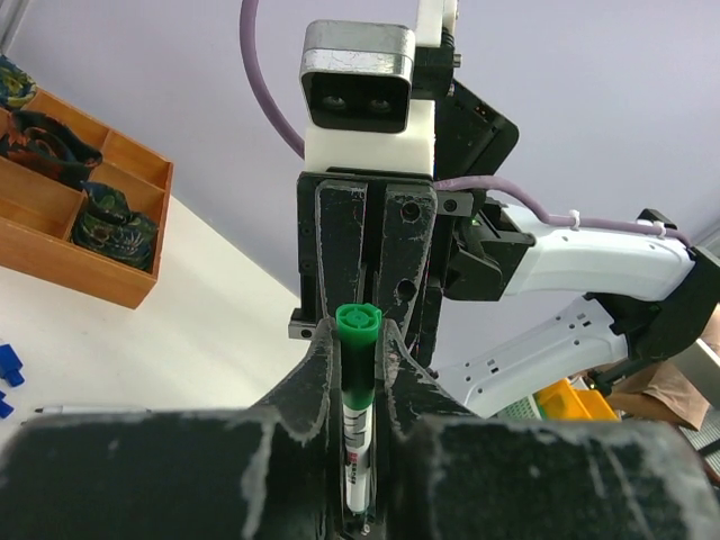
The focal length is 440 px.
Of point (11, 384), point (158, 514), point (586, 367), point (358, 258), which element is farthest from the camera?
point (586, 367)

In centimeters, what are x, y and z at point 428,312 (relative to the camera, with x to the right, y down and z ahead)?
(3.0, 2.1, 21.8)

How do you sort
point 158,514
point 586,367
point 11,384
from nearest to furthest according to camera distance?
point 158,514, point 11,384, point 586,367

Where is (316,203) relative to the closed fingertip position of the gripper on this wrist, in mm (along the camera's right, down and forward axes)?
(-18, -47, 33)

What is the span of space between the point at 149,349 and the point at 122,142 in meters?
0.310

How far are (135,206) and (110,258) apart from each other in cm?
15.7

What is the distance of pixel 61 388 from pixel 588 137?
75.0 centimetres

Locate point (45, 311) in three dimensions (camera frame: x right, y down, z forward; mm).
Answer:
(-293, 38, 396)

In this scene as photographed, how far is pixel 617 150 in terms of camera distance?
0.692 m

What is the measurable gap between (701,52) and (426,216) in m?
0.706

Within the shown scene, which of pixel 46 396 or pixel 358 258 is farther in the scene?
pixel 46 396

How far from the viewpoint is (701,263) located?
374 mm

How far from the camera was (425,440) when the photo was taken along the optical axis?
4.0 centimetres

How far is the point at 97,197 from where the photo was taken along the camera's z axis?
1.388ft

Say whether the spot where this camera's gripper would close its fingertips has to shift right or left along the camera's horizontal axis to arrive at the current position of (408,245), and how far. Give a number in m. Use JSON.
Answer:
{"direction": "right", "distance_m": 0.020}

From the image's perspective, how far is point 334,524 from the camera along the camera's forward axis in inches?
3.49

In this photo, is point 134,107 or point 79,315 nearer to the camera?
point 79,315

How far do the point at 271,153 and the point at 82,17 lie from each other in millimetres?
331

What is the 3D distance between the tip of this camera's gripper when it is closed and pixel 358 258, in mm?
42

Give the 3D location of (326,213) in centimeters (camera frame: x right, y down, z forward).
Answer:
(-1.7, -2.3, 18.2)

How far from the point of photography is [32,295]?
1.304 feet

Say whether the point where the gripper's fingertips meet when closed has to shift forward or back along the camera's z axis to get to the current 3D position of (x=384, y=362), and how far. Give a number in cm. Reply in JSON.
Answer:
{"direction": "back", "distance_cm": 4.8}

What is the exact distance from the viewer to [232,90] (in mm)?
665

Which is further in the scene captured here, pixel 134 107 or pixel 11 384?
pixel 134 107

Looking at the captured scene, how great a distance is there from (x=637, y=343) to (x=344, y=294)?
1.192ft

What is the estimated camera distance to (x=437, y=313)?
219 mm

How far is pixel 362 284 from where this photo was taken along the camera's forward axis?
185 millimetres
